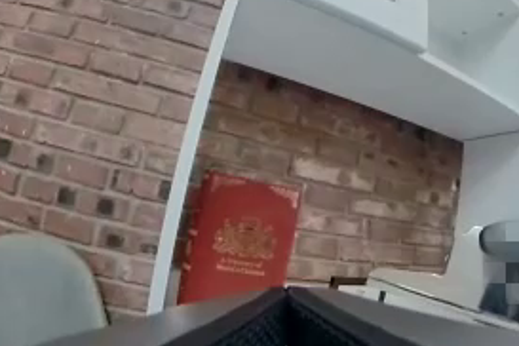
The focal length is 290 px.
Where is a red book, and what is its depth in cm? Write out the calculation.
Location: (240, 236)
Edge pixels: (188, 235), (289, 256)
Size in the image = √((289 − 188)² + (256 − 235)²) = 103 px
Actual size ≈ 17.8 cm
Depth = focal length × actual size ÷ size in the image = 290 × 17.8 ÷ 103 = 50.1 cm
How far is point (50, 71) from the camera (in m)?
0.50
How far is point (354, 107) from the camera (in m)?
0.74
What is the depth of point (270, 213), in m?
0.50
